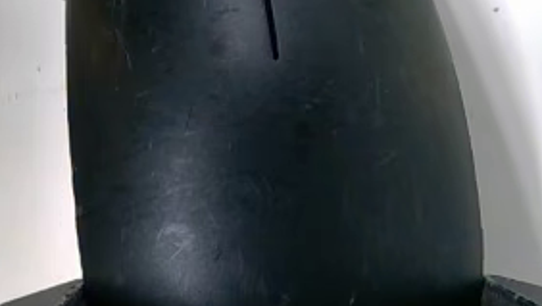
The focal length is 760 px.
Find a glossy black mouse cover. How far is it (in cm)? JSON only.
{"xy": [279, 229], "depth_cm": 8.8}
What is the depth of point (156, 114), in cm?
9.4
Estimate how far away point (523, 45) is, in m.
0.14
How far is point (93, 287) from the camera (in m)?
0.09
